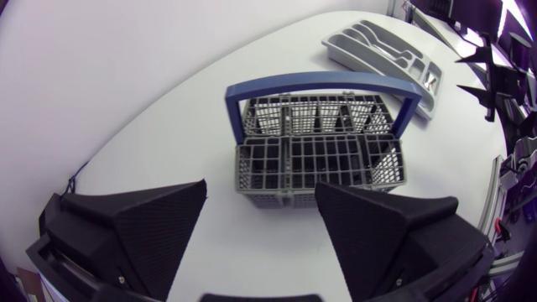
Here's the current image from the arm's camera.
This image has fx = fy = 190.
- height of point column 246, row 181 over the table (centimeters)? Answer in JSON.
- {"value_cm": 11.1}
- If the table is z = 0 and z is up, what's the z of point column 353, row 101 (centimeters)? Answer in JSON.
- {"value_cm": 11.9}
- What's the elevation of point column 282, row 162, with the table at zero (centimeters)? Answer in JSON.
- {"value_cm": 11.8}
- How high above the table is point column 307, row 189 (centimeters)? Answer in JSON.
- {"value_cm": 11.9}
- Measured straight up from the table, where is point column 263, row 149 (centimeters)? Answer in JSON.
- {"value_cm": 11.8}
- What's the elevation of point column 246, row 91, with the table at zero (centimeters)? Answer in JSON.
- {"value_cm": 20.9}
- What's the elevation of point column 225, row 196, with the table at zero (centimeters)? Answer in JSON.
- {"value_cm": 0.0}
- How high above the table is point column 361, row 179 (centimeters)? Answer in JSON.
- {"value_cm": 11.9}
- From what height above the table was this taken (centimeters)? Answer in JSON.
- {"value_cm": 32.9}
